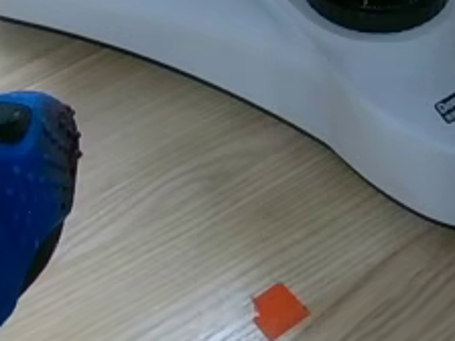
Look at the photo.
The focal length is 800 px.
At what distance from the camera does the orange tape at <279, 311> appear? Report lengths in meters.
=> 0.321 m.
